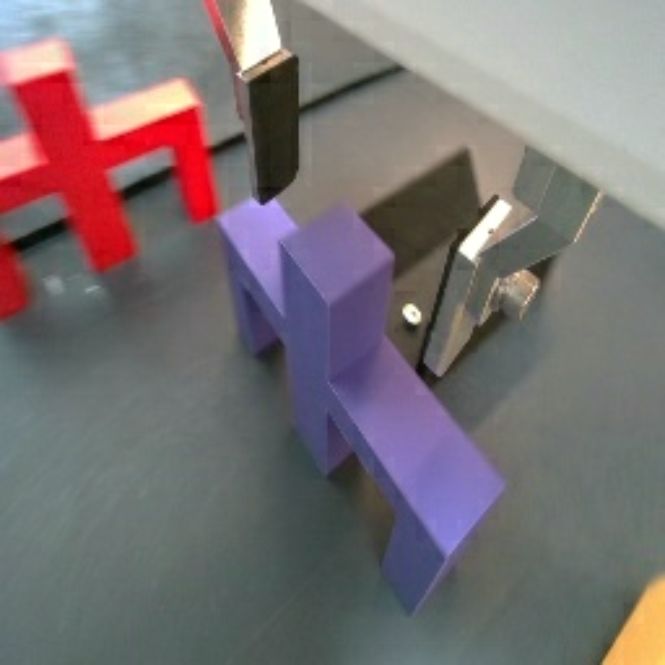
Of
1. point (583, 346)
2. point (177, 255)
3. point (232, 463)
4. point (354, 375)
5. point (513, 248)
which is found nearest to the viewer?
point (513, 248)

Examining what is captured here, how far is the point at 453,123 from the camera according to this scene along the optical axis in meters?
0.371

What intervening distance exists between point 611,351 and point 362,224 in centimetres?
19.5

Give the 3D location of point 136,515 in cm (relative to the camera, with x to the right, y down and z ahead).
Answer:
(-9.4, 6.7, 20.1)

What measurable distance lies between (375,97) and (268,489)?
30.6 cm

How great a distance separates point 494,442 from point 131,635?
0.626ft

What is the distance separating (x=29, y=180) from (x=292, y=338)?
175 mm

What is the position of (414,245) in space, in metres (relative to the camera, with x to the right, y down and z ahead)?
(0.060, -0.045, 0.272)

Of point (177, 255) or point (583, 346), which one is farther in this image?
point (177, 255)

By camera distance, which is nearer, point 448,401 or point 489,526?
point 489,526

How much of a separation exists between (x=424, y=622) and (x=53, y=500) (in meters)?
0.187

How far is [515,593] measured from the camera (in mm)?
185

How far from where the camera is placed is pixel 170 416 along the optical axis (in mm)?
227

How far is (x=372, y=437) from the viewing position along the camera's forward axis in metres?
0.148

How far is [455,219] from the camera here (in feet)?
0.943

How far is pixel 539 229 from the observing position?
9.4 centimetres

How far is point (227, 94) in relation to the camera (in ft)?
1.117

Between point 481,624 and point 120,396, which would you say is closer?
point 481,624

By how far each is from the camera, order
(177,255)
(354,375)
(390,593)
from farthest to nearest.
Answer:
(177,255) → (390,593) → (354,375)

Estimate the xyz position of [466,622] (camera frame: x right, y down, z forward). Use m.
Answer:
(0.063, 0.096, 0.180)

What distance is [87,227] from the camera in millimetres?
259

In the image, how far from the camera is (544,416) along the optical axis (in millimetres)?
229

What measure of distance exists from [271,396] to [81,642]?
12.1cm
